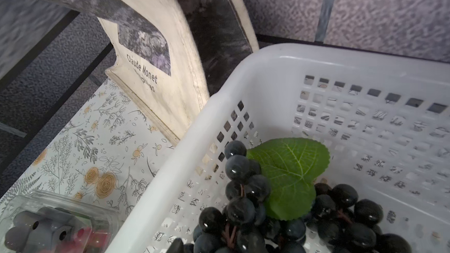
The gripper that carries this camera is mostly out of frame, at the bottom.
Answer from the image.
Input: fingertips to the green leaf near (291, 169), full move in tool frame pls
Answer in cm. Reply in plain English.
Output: Along the gripper's own axes, the green leaf near (291, 169) is offset from the fingertips by 6.1 centimetres to the right, 1.2 centimetres up and 5.4 centimetres forward.
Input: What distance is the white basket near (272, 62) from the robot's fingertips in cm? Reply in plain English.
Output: From the fingertips, the distance to the white basket near (272, 62) comes to 13.1 centimetres.
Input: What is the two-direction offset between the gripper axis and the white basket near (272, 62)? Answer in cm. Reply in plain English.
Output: The in-plane displacement from the gripper axis to the white basket near (272, 62) amounts to 4.6 centimetres to the right and 8.3 centimetres up.
